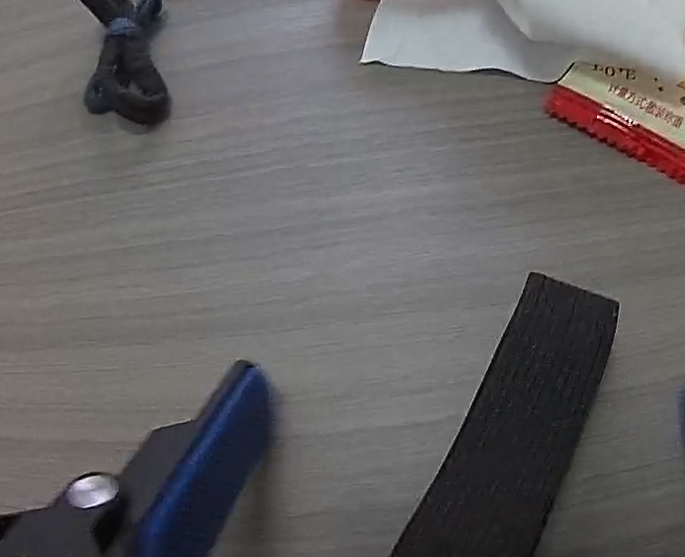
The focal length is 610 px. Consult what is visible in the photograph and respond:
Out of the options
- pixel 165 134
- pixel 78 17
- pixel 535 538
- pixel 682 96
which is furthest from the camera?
pixel 78 17

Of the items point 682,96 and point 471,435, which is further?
point 682,96

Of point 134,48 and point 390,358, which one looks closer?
point 390,358

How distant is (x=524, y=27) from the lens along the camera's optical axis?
0.148 m

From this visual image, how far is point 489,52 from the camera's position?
0.533 ft

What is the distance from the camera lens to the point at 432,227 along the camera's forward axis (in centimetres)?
14.1

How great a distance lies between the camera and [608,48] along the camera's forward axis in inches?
5.18

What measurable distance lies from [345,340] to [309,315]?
0.011 meters

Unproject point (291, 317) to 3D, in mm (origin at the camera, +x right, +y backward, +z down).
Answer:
(-12, -137, 9)

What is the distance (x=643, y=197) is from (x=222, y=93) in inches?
4.88

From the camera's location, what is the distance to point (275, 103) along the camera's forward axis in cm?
16.9

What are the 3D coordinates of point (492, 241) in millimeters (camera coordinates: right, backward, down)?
(34, -136, -8)

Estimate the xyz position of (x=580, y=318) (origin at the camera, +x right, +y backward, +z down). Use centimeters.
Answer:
(4.4, -10.8, 0.8)

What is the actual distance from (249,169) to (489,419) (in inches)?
3.67

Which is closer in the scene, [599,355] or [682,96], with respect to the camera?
[599,355]

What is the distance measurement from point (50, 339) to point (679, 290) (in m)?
0.155

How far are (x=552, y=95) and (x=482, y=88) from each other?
2.1 cm

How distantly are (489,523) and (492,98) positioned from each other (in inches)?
4.42

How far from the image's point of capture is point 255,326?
13.7cm

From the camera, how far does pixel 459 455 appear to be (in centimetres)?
9.8

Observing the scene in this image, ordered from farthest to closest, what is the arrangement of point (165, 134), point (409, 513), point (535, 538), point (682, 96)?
point (165, 134)
point (682, 96)
point (409, 513)
point (535, 538)

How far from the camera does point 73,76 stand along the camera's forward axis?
196 millimetres

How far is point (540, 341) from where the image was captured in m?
0.106
